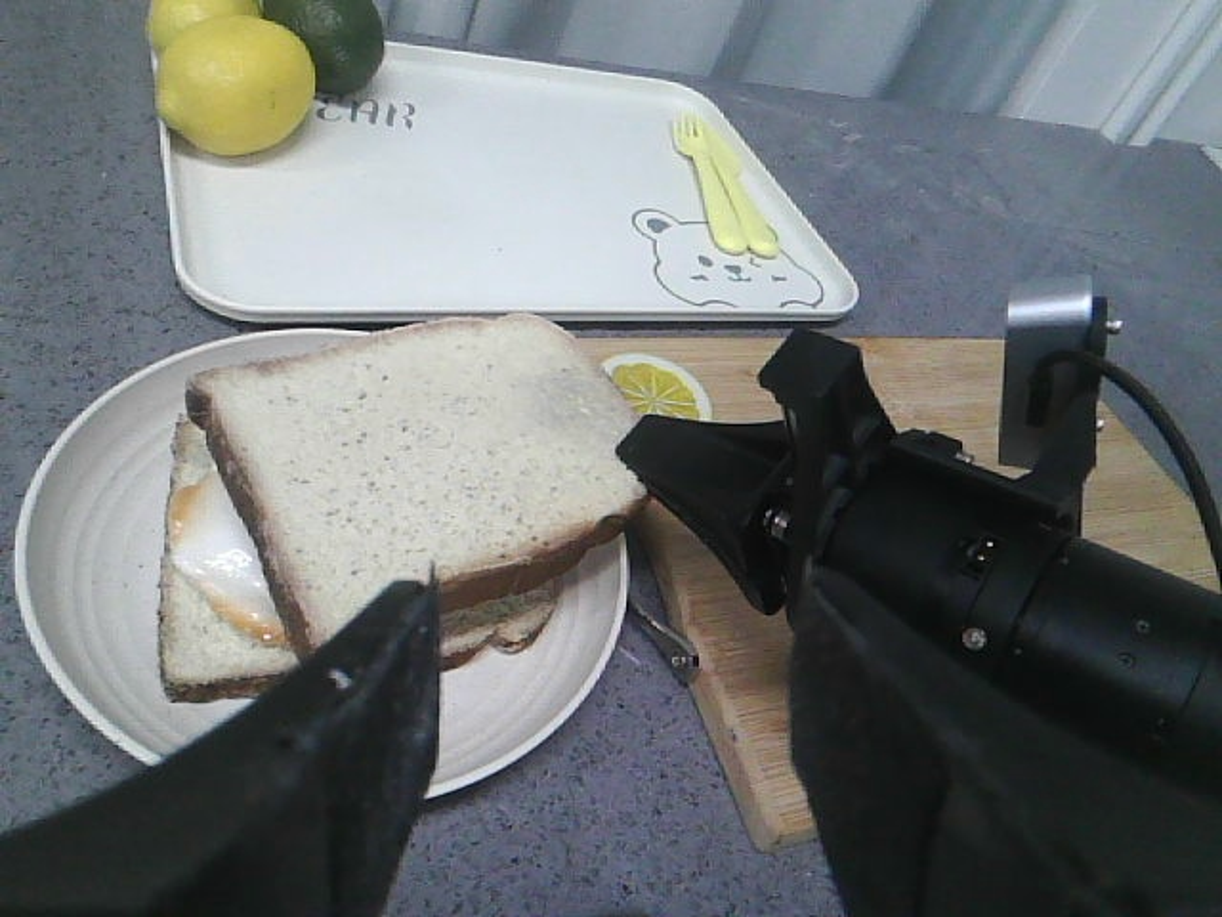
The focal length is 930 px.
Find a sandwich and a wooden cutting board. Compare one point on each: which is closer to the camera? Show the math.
Sandwich: pixel (434, 449), depth ≈ 31.5 cm
Wooden cutting board: pixel (936, 383), depth ≈ 51.4 cm
Comparison: 31.5 < 51.4
Answer: sandwich
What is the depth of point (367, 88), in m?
0.579
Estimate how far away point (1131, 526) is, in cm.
47.7
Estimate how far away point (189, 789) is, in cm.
7.1
